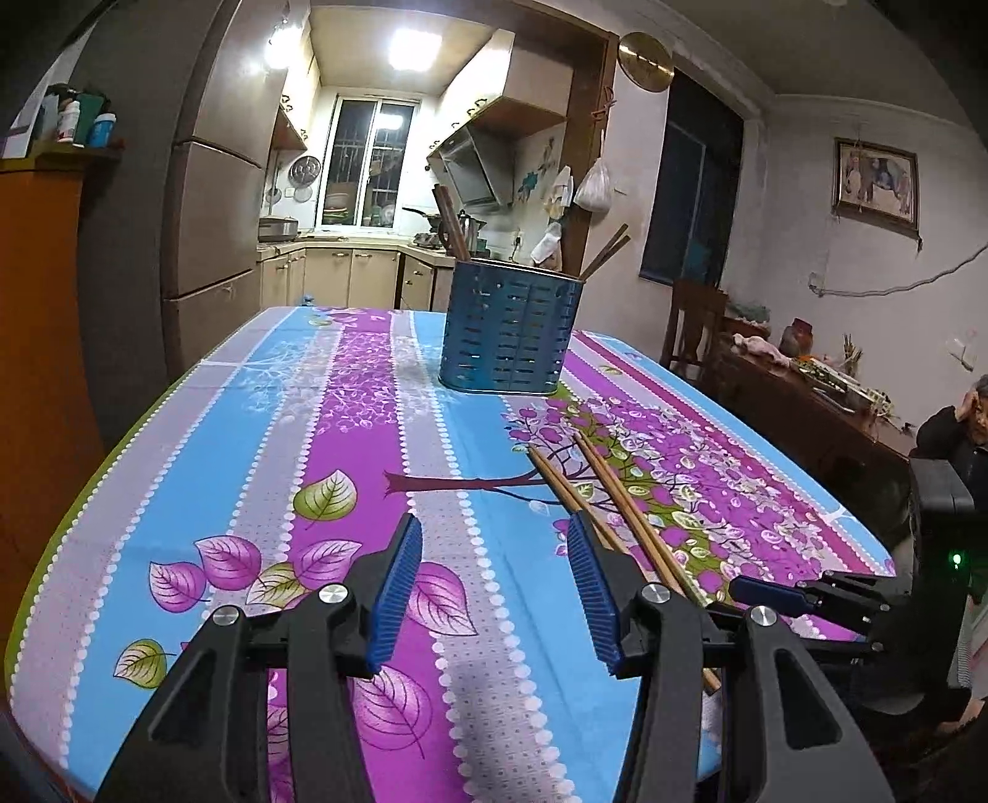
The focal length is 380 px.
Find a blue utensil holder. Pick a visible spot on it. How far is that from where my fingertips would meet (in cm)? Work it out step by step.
Where the fingertips would meet: pixel (491, 519), depth ~ 13.1 cm
Blue utensil holder: pixel (509, 319), depth ~ 39.5 cm
Forward = object depth - fingertip depth = 39.5 - 13.1 = 26.4 cm
Right of the fingertips ~ 1.8 cm
Down from the fingertips ~ -14.3 cm
Total distance = sqrt(forward**2 + right**2 + down**2) = sqrt(26.4**2 + 1.8**2 + (-14.3)**2) = 30.1 cm
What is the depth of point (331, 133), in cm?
248.3
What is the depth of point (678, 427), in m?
0.444
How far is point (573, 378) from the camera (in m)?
0.530
